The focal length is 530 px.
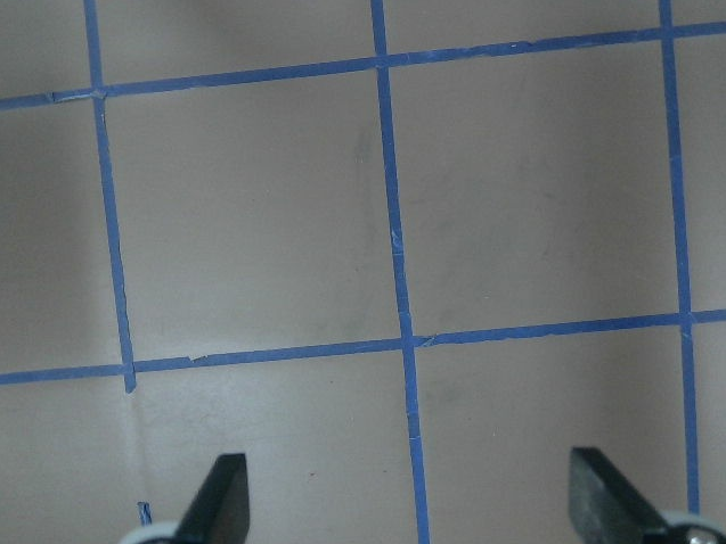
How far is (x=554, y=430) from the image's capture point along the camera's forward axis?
0.463 meters

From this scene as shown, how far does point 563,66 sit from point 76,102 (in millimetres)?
414

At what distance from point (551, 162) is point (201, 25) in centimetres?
31.8

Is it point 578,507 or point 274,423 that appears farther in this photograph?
point 274,423

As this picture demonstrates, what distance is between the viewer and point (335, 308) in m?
0.462

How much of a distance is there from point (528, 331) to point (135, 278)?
345 mm

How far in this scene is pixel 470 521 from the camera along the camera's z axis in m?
0.471

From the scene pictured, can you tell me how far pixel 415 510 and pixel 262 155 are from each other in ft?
1.117

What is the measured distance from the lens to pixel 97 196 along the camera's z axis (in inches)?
18.14

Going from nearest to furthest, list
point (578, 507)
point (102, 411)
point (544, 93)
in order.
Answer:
point (578, 507) → point (544, 93) → point (102, 411)

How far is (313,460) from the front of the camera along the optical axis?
47.2cm

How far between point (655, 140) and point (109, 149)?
46.5 cm

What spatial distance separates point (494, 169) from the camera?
17.69 inches

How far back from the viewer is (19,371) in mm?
473

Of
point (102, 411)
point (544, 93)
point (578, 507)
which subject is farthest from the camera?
point (102, 411)

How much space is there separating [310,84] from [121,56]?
0.164m

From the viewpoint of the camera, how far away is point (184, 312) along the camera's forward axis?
18.33 inches

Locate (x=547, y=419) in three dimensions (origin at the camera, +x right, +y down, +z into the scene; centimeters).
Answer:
(16.2, 12.9, 46.3)

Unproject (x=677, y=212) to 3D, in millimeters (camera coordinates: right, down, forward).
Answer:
(266, -51, 447)

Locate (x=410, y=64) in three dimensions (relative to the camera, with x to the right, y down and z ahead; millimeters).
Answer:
(40, -175, 445)

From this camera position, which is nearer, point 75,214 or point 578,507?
point 578,507

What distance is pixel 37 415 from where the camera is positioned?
1.561 feet

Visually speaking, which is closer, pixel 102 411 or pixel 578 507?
pixel 578 507
